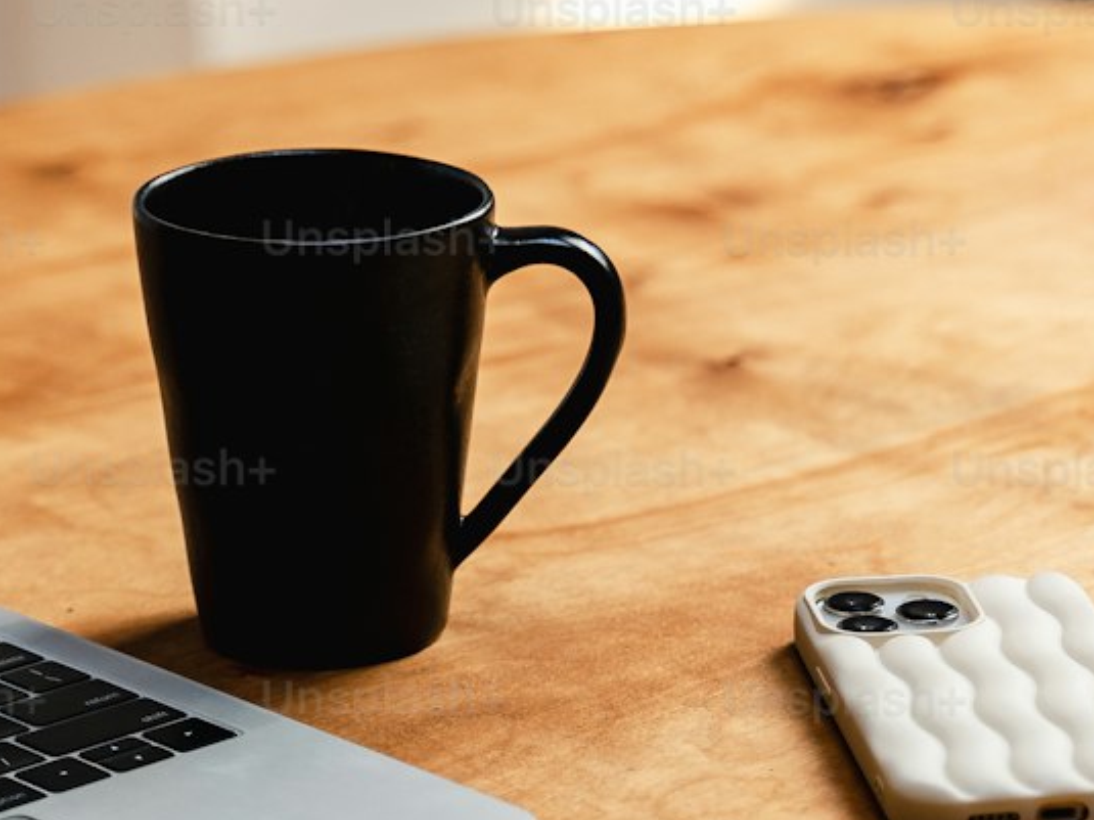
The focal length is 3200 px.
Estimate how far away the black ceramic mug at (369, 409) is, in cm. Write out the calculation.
Endpoints: (366, 149), (366, 670)
Real size ~ 13.9 cm
Size in pixels = 670 - 149 = 521 px
Depth = focal length * real size / size in pixels = 3200 * 13.9 / 521 = 85.4 cm
